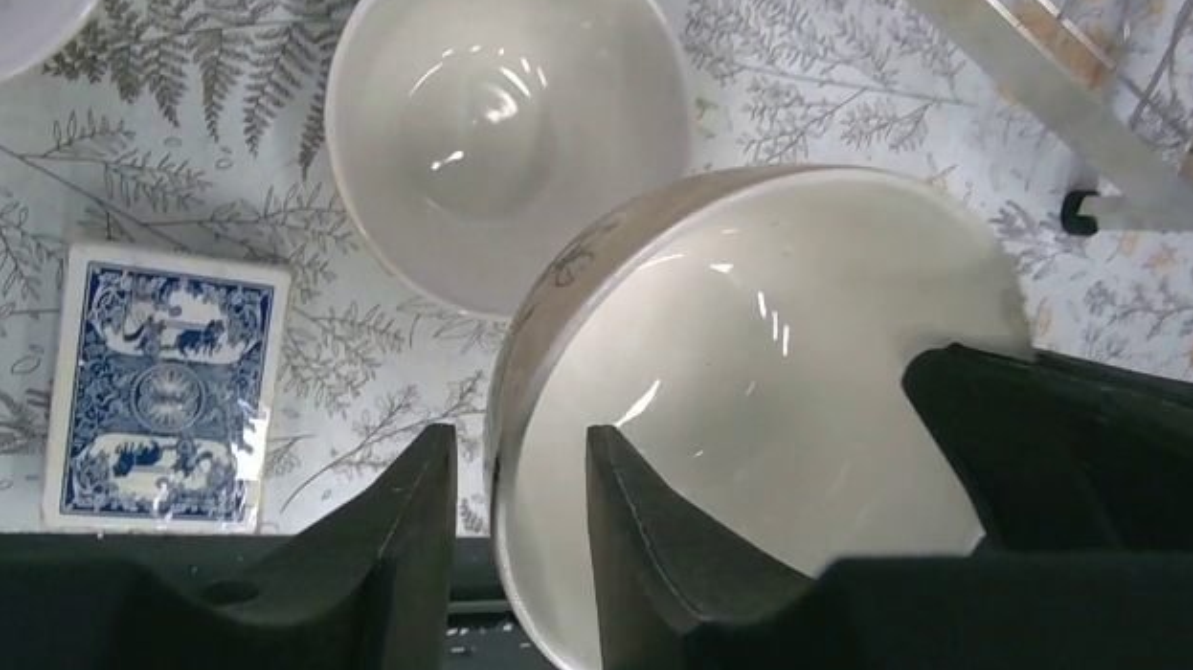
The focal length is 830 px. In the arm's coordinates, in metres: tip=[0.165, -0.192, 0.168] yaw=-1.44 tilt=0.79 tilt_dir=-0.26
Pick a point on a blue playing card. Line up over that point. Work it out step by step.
Blue playing card: pixel (171, 318)
Where the gripper would land: (373, 314)
Gap right in the image ≈ -0.066 m
Gap up in the image ≈ 0.005 m
Image right, in the arm's axes = (cos(yaw), sin(yaw)) = (cos(-1.44), sin(-1.44)) = (0.130, -0.991)
Image up, in the arm's axes = (-sin(yaw), cos(yaw)) = (0.991, 0.130)
Move = gap right × image right + gap up × image up = -0.066 × (0.130, -0.991) + 0.005 × (0.991, 0.130) = (-0.004, 0.066) m
New position = tip + move = (0.165, -0.192) + (-0.004, 0.066) = (0.161, -0.126) m
Distance to move = √((-0.004)² + 0.066²) = 0.066 m
Lined up before the move (within 0.02 m)? 0.066 ≥ 0.02, so no
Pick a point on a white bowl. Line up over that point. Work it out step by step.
White bowl: pixel (508, 98)
Where the gripper would land: (373, 314)
Gap right in the image ≈ 0.051 m
Gap up in the image ≈ 0.078 m
Image right, in the arm's axes = (cos(yaw), sin(yaw)) = (cos(-1.44), sin(-1.44)) = (0.130, -0.991)
Image up, in the arm's axes = (-sin(yaw), cos(yaw)) = (0.991, 0.130)
Move = gap right × image right + gap up × image up = 0.051 × (0.130, -0.991) + 0.078 × (0.991, 0.130) = (0.084, -0.040) m
New position = tip + move = (0.165, -0.192) + (0.084, -0.040) = (0.249, -0.232) m
Distance to move = √(0.084² + (-0.040)²) = 0.093 m
Lined up before the move (within 0.02 m)? 0.093 ≥ 0.02, so no
